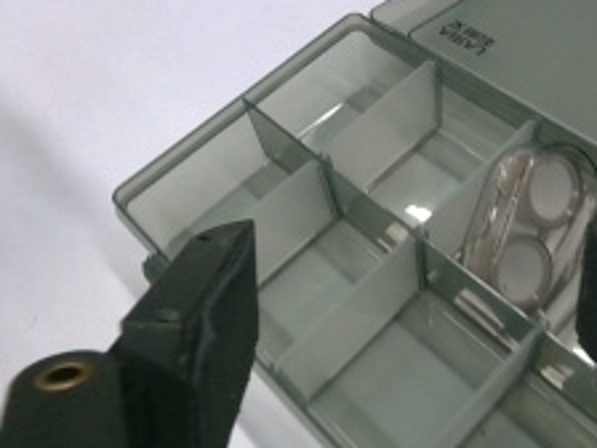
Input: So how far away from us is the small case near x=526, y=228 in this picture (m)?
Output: 0.189
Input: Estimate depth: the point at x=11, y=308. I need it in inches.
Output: 10.2
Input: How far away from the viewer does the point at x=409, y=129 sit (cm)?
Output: 24.3
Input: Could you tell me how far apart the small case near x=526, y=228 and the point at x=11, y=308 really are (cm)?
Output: 21.2
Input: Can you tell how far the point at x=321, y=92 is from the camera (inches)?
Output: 10.4
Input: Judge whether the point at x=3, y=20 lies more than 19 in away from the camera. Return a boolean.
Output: False
